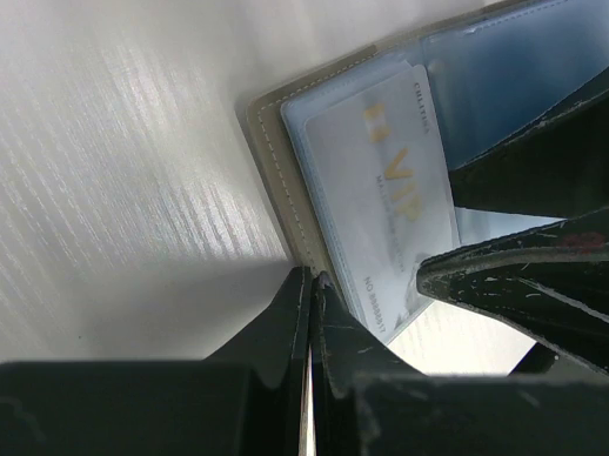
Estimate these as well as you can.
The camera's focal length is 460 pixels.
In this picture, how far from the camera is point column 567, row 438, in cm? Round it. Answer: around 3 cm
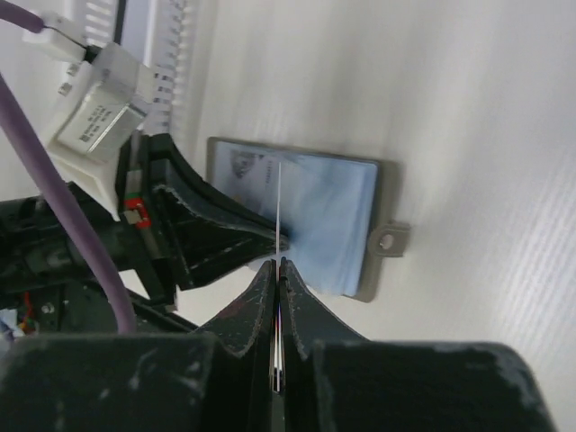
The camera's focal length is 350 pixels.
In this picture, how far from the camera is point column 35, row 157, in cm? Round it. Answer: around 11 cm
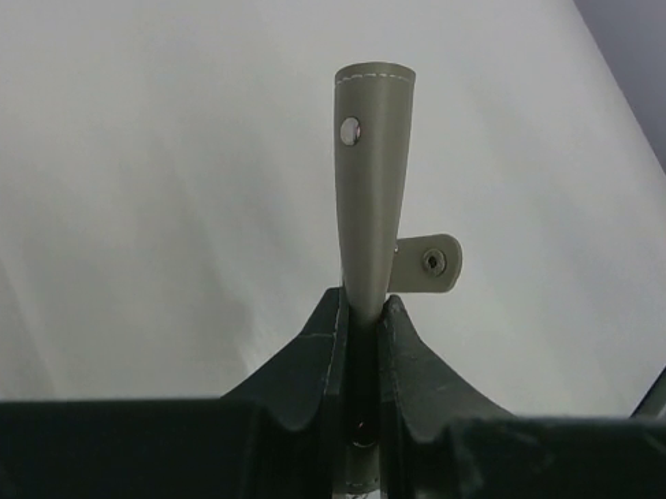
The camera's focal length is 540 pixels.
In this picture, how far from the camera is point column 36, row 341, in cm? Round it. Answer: around 22 cm
